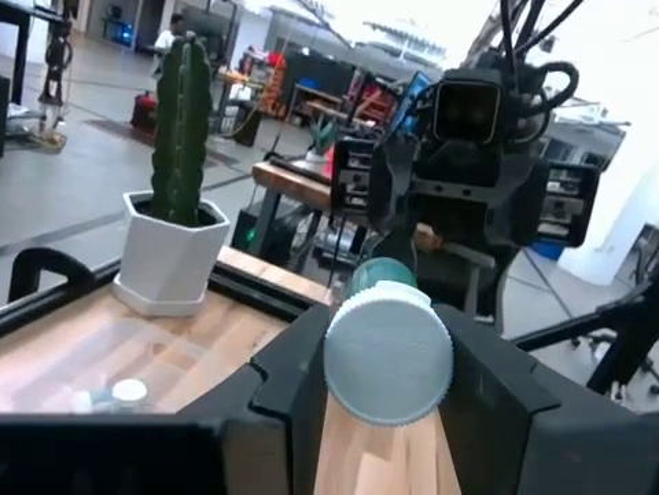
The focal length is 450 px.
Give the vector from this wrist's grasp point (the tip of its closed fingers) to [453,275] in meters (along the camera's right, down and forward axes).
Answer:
(0.079, 0.001, 0.217)

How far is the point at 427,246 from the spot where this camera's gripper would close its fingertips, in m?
0.235

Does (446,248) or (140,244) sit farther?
(140,244)

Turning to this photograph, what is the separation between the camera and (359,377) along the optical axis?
88 mm

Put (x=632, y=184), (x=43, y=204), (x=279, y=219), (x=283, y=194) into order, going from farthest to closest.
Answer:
(x=632, y=184), (x=43, y=204), (x=279, y=219), (x=283, y=194)

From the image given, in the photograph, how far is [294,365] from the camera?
0.074 metres

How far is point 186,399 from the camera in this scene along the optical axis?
0.497 metres

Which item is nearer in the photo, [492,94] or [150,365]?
[492,94]

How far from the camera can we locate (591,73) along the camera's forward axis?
15.326 feet

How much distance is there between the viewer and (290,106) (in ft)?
16.635

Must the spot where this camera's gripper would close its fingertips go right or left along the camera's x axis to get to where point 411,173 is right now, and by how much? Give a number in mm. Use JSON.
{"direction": "right", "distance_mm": 48}

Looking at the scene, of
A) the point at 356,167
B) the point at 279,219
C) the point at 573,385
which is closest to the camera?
the point at 573,385

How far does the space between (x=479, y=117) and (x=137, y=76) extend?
265.35 inches

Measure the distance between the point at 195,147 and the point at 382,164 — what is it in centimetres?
36.1

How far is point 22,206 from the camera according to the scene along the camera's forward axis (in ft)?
9.048

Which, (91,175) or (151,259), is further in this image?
(91,175)

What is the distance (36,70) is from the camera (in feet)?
14.967

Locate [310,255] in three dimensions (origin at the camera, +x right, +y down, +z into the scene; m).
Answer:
(-0.122, 0.051, 3.010)

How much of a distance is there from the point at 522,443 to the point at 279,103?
5449 millimetres

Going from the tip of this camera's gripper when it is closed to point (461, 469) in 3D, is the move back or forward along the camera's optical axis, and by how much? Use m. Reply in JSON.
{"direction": "back", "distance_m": 0.026}

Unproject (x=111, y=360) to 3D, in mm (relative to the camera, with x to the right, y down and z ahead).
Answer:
(-249, 130, 513)

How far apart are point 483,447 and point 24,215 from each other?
3.192 metres

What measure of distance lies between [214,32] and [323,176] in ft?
13.539

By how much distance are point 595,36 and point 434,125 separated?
5479 millimetres

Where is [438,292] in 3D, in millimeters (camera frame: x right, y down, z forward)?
(82, 34, 332)

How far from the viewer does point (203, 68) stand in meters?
0.566

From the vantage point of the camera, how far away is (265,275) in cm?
83.8
